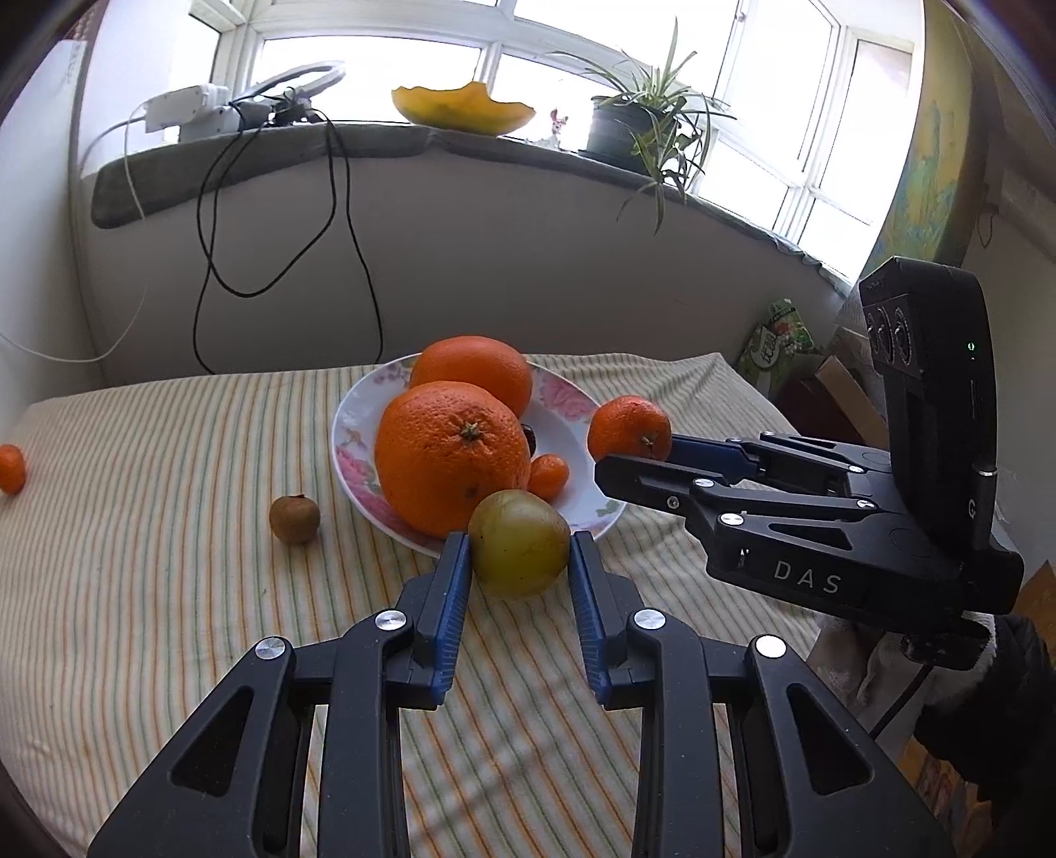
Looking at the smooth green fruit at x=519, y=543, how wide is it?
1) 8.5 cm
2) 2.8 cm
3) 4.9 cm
2) 2.8 cm

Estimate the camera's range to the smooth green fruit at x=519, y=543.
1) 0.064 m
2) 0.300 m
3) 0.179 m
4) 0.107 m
4) 0.107 m

